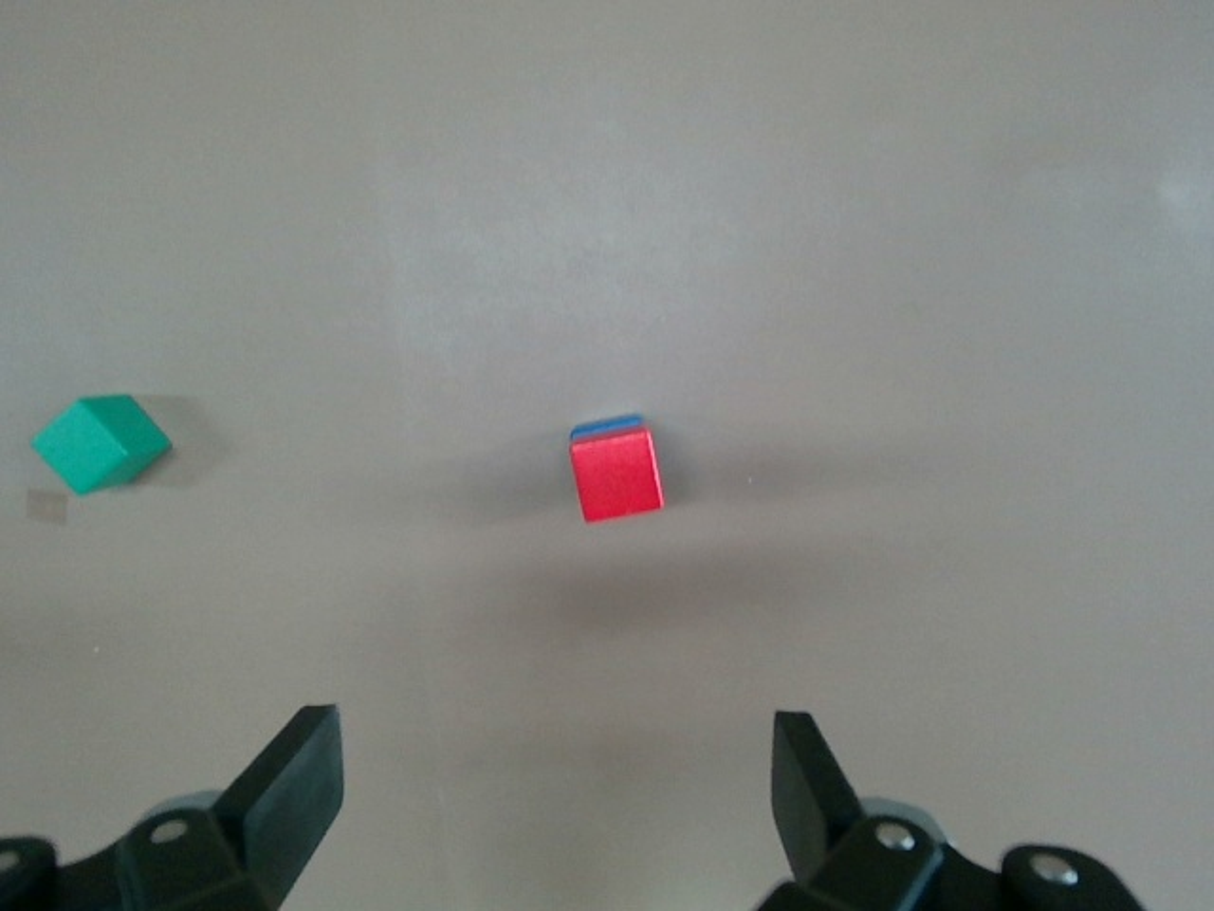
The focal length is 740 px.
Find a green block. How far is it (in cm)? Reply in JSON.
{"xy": [101, 443], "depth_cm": 49.4}
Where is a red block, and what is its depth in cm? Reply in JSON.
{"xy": [617, 473], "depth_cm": 44.7}
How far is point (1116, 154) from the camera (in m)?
0.505
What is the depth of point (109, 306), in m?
0.527
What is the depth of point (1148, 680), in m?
0.558
